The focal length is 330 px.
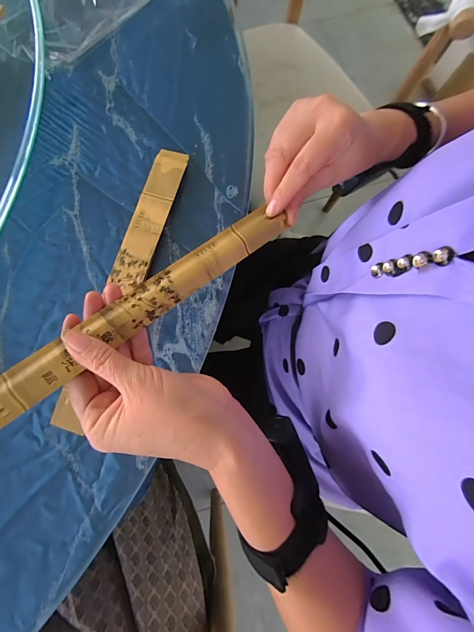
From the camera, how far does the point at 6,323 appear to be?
291 millimetres

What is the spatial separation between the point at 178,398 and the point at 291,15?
3.013 ft

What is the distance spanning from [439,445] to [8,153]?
0.401 m

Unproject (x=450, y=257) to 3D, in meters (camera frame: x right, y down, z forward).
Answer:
(0.122, -0.037, 0.202)

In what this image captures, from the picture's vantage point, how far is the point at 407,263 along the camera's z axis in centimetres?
22.7

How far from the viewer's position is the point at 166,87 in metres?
0.342

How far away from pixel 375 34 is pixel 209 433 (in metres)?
1.699

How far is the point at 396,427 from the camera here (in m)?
0.210

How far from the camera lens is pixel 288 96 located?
0.693 metres

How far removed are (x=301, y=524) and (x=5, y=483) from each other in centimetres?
23.4

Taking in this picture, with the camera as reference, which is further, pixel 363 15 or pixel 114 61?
pixel 363 15

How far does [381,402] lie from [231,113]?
1.052 ft

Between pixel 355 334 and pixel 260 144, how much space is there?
0.551m

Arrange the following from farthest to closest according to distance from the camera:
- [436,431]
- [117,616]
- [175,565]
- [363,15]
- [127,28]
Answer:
[363,15] → [175,565] → [117,616] → [127,28] → [436,431]

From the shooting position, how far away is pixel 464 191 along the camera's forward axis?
7.87 inches

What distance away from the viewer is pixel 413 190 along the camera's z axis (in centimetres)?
23.2

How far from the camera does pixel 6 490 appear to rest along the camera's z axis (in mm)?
272

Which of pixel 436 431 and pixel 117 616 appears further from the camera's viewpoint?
pixel 117 616

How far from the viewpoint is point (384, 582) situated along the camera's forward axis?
27.1 cm

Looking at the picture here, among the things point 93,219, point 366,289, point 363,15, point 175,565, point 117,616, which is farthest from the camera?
point 363,15

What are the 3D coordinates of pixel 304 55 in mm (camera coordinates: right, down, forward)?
(154, -614, 716)

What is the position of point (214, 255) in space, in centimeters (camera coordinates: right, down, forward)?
(-1.9, -4.9, 24.9)

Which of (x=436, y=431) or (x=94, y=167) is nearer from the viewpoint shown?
(x=436, y=431)
